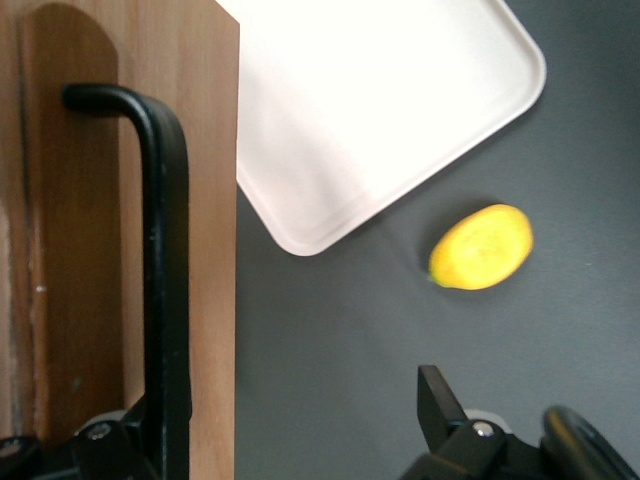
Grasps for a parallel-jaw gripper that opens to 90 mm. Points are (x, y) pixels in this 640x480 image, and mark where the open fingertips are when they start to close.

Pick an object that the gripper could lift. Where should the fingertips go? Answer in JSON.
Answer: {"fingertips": [[451, 210], [501, 284]]}

